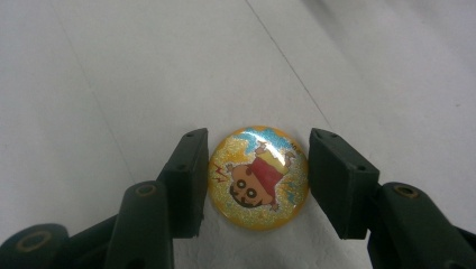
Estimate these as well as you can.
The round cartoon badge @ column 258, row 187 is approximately 3.5 centimeters in width.
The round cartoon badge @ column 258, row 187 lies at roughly 8.5 centimeters from the camera.
